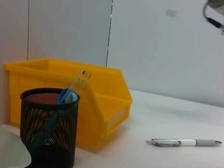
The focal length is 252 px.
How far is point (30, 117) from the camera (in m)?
0.329
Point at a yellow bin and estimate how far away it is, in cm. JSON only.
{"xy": [102, 96], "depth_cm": 53.5}
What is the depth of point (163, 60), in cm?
81.3
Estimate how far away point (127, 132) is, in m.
0.512
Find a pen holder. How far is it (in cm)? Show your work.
Position in the image: (50, 128)
Edges: (20, 129), (76, 130)
Size in pixels = √((76 - 20)² + (130 - 129)²) = 56 px
Actual size ≈ 7.5 cm
Depth = focal length · actual size / size in pixels = 252 · 7.5 / 56 = 33.8 cm
